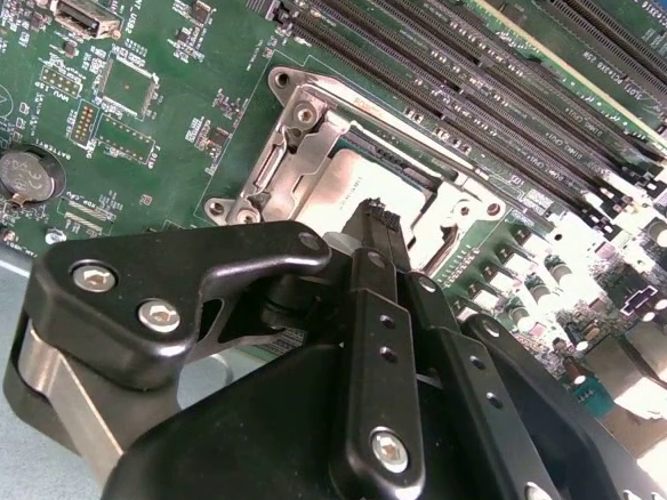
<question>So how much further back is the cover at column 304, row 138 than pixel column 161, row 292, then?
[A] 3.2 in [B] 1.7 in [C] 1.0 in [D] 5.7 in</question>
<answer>A</answer>
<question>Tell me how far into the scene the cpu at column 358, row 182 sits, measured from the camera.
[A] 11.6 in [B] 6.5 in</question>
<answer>B</answer>
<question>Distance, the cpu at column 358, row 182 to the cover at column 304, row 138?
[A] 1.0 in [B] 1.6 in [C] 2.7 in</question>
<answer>A</answer>
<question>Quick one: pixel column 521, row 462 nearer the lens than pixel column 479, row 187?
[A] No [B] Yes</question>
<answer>B</answer>
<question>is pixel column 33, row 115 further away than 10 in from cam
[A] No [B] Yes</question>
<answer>A</answer>
